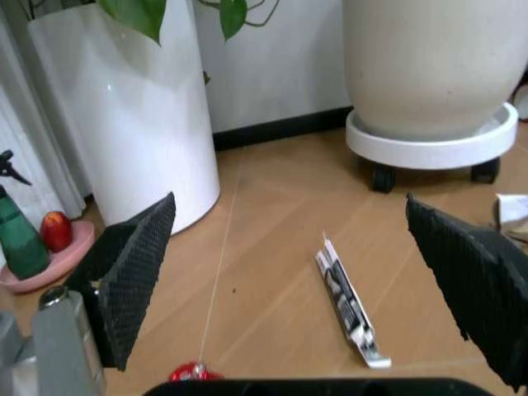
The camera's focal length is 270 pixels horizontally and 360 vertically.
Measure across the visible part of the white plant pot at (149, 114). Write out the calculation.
Actual span: about 33.4 cm
Edges: (68, 128), (206, 105)
Span in the image = sqrt((206 - 68)^2 + (128 - 105)^2) = 140 px
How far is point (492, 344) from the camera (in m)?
0.081
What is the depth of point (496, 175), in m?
0.621
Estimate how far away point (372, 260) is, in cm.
52.5
